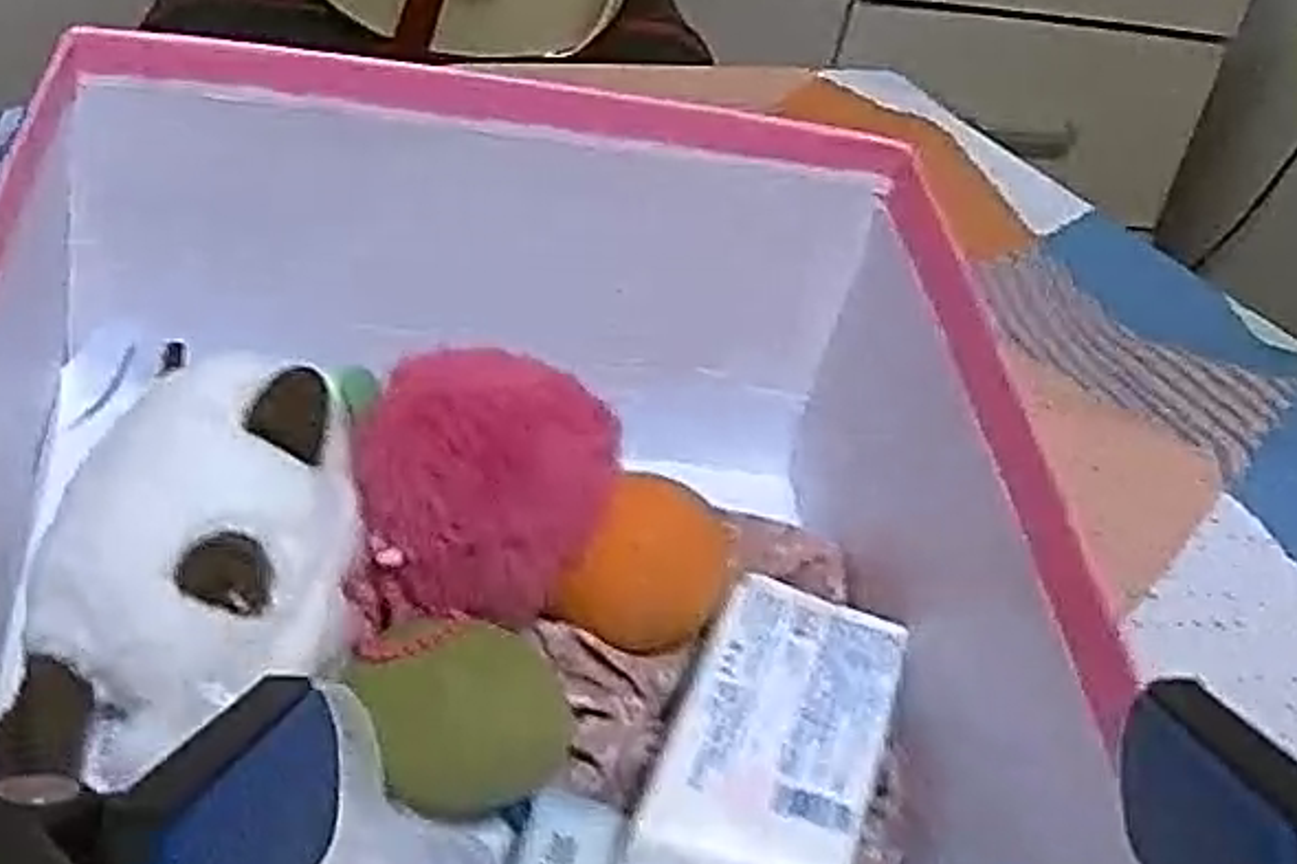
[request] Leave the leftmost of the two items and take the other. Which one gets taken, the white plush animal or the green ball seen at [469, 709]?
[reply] The green ball
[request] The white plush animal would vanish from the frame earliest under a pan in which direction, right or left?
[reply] Right
